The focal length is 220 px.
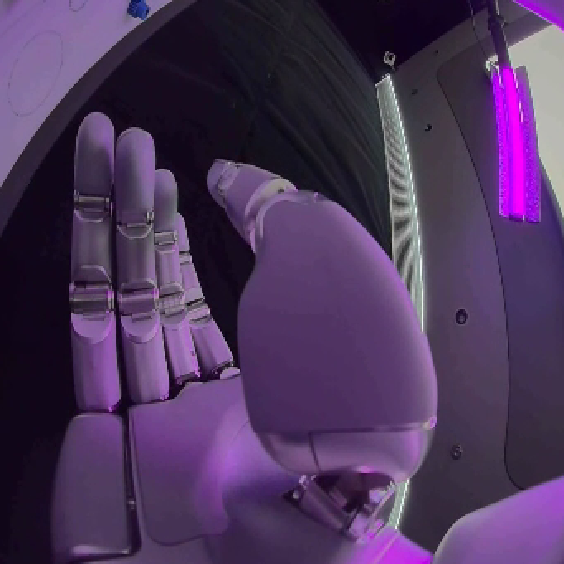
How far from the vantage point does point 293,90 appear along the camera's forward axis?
111.1 cm

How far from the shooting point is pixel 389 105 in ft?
7.15

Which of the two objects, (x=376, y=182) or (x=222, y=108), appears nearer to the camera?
(x=222, y=108)

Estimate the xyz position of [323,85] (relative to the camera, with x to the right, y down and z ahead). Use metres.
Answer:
(0.350, -1.134, 1.377)

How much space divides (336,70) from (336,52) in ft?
1.07

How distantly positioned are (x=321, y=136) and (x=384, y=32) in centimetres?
213.1

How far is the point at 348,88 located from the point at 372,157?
566 mm

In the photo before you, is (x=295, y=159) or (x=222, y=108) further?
(x=295, y=159)

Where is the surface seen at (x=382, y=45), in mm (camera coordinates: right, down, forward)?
(1426, -2322, 2079)

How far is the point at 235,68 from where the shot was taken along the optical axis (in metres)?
0.81

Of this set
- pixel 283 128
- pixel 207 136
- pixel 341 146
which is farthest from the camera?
pixel 341 146

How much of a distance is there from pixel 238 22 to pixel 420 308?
174.7 cm

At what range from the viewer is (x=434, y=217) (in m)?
1.47

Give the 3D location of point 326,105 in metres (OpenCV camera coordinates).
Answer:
(0.350, -0.976, 1.362)

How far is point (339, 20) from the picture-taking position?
193.5 centimetres

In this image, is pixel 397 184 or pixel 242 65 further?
pixel 397 184

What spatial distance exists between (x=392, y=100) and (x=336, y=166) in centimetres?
172.2

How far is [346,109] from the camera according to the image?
1.58m

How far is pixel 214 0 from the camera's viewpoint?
72.8 cm

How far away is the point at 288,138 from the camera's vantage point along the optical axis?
1.03m

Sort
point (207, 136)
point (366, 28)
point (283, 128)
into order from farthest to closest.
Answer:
1. point (366, 28)
2. point (283, 128)
3. point (207, 136)

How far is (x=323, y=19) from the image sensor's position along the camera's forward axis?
1.68 m

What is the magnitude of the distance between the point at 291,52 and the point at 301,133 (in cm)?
55.3
